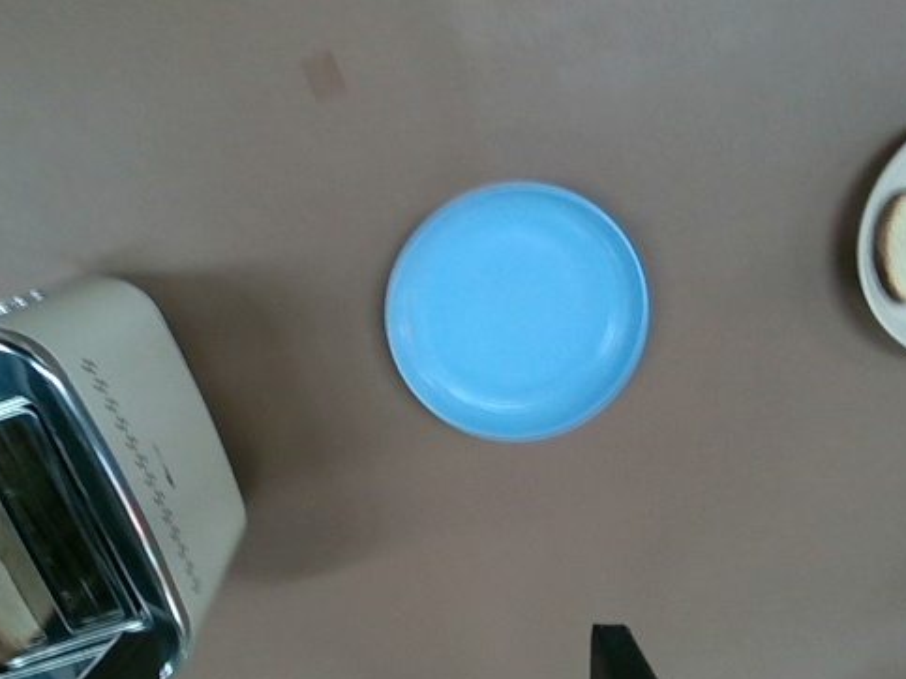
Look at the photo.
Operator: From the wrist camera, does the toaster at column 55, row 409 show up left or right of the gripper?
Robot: Going by the photo, left.
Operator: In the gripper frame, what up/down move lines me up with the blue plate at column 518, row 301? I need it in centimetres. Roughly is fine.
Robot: You'd move 8 cm up.
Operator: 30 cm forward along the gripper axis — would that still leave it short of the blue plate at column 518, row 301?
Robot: yes
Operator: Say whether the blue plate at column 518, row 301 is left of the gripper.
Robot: no
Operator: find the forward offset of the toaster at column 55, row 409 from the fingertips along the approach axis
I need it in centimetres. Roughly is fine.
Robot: About 24 cm along the axis.
